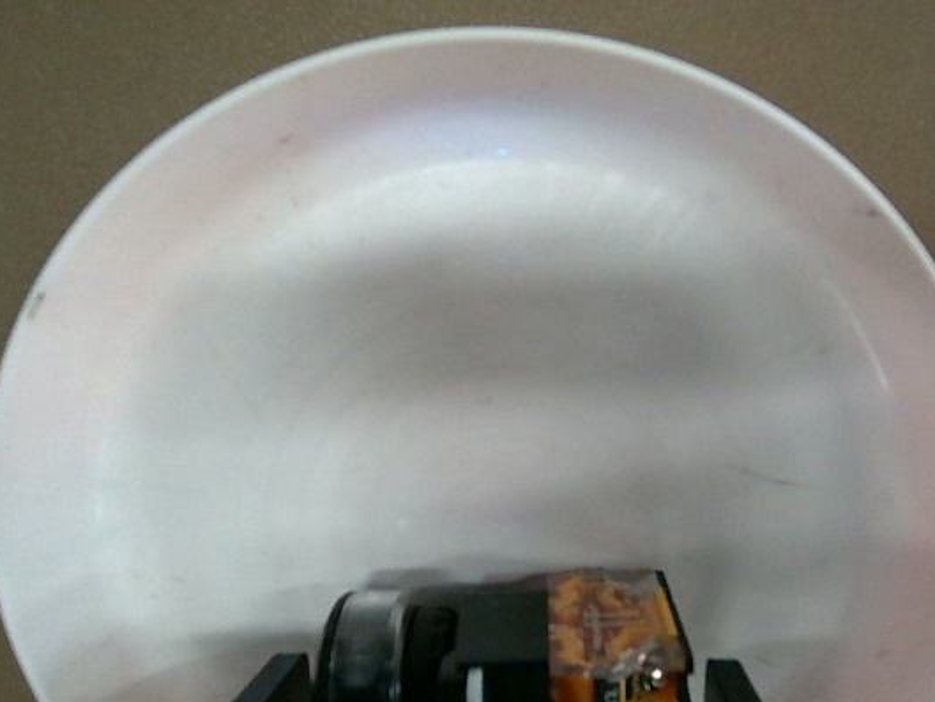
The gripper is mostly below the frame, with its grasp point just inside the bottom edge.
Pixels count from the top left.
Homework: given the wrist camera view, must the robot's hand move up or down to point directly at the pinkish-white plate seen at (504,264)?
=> up
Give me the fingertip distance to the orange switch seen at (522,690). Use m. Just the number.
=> 0.05
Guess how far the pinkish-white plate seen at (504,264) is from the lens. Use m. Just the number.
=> 0.13
